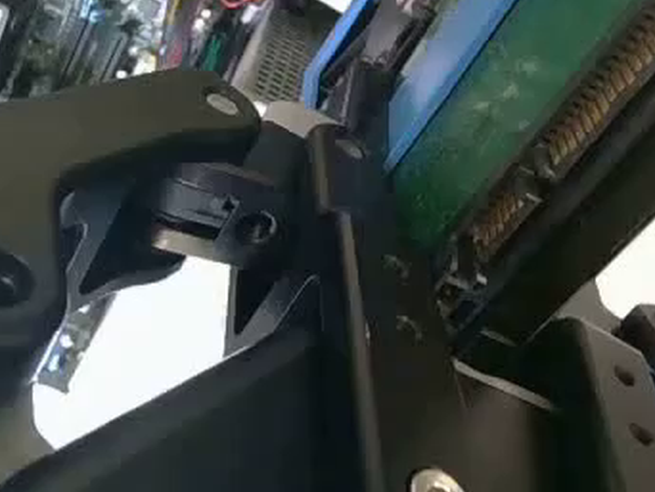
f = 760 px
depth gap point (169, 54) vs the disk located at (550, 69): 288 mm
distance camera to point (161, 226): 105 mm
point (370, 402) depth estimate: 72 mm
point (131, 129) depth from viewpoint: 94 mm
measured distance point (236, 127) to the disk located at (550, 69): 44 mm
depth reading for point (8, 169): 80 mm
